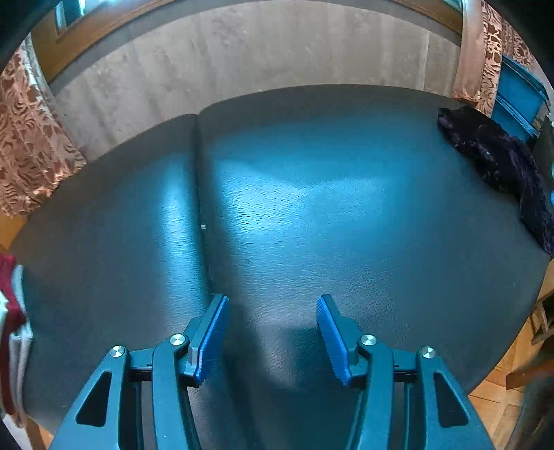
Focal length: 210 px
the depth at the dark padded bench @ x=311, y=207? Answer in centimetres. 15.9 centimetres
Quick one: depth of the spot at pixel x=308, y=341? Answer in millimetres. 113 millimetres
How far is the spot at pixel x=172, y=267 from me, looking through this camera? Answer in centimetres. 14.3 centimetres
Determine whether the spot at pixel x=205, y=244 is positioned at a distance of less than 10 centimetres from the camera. no
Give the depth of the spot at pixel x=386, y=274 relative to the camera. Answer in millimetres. 126 millimetres
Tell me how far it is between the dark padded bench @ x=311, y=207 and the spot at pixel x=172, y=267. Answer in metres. 0.115 metres
